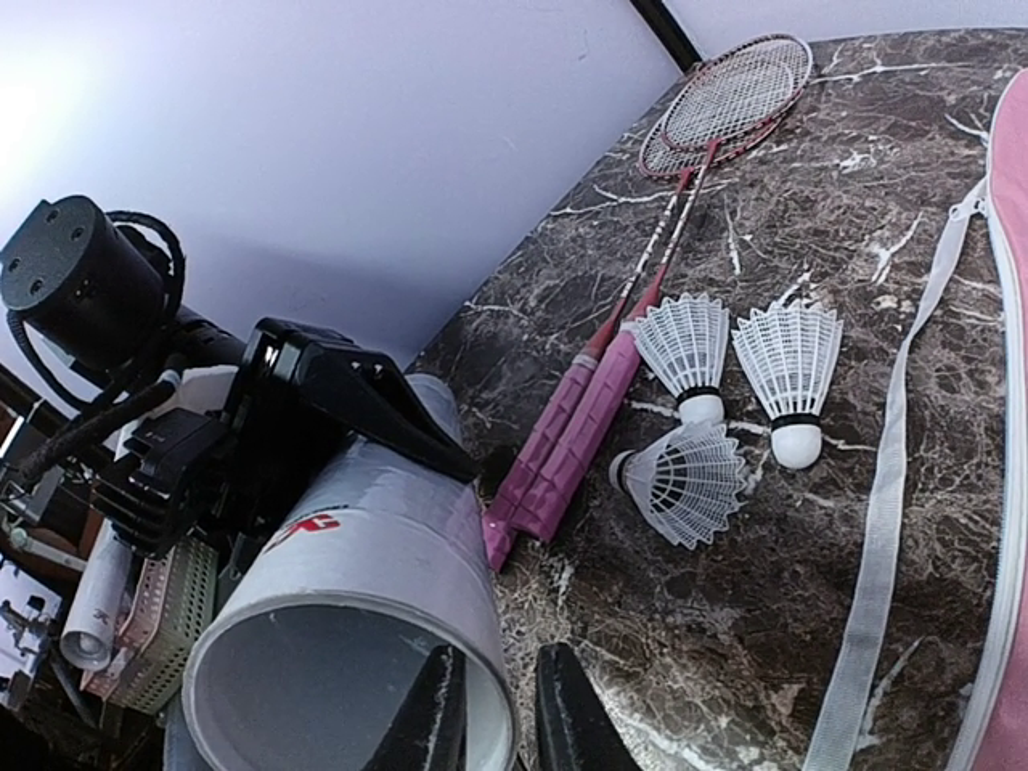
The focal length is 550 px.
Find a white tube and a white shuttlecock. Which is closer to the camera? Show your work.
White tube: pixel (87, 641), depth ≈ 46.6 cm
White shuttlecock: pixel (683, 333), depth ≈ 31.0 cm
Comparison: 31.0 < 46.6
Closer to the camera: white shuttlecock
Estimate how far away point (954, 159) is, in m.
0.272
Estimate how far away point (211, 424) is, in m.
0.165
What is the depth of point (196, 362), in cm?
21.4
